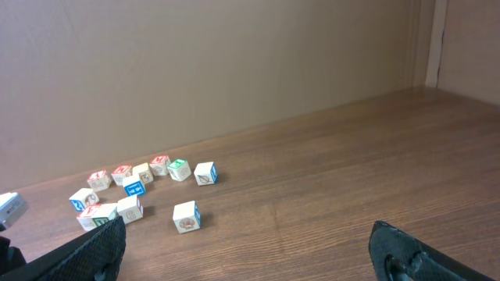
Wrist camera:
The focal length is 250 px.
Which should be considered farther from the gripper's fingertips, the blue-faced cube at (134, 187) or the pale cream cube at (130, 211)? the blue-faced cube
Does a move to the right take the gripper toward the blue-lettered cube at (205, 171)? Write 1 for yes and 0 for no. 0
